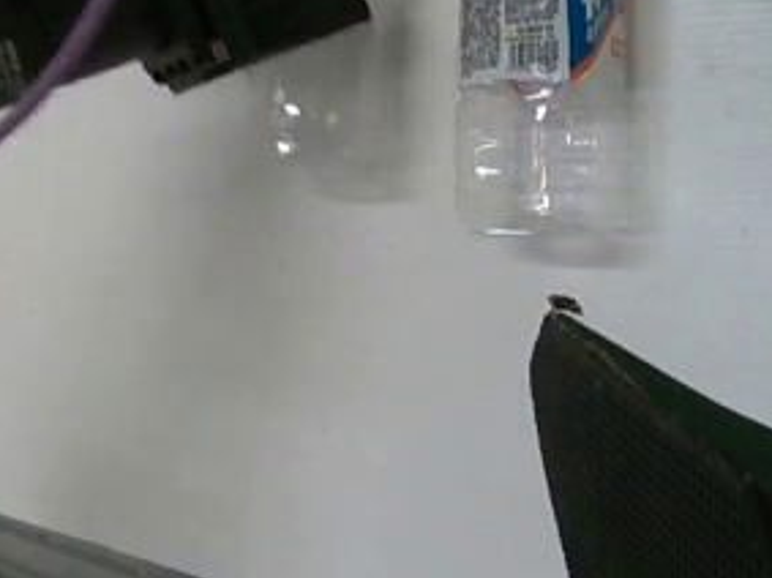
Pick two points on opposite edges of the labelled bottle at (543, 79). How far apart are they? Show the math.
True size: about 7.3 cm
Opposite edges: (459, 79), (626, 79)
Size in pixels = 626 - 459 = 167 px
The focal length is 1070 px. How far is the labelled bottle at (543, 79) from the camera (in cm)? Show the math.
Distance from the camera = focal length * true size / size in pixels = 1070 * 7.3 / 167 = 46.8 cm
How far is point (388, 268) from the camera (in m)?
0.583
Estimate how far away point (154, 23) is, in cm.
47.9
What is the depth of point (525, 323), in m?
0.530
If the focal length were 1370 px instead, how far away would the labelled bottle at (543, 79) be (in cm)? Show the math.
Distance from the camera = focal length * true size / size in pixels = 1370 * 7.3 / 167 = 59.9 cm
